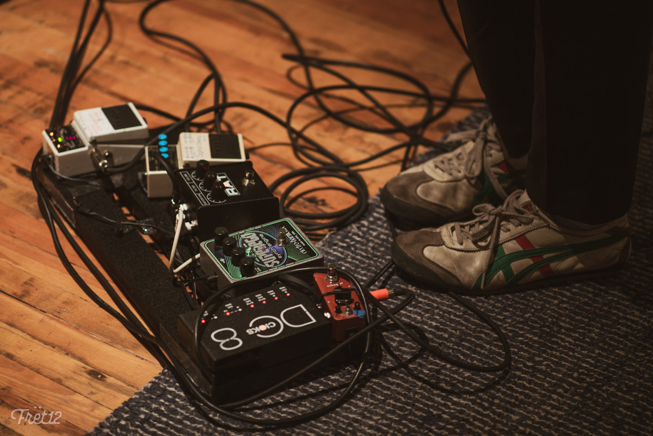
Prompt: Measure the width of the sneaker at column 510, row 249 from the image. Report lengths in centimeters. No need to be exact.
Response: I'd say 10 cm.

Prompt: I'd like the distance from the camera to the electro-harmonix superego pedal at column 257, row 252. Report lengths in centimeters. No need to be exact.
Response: 99 cm.

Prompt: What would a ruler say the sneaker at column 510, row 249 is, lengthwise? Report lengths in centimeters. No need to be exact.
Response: Around 26 cm, longest side.

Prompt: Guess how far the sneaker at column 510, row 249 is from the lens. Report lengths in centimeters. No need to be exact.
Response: Approximately 105 cm.

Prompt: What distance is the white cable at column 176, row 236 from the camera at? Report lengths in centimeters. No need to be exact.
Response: Around 101 cm.

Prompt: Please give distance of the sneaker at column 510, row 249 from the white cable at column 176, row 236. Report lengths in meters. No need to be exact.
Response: Estimated: 0.37 m.

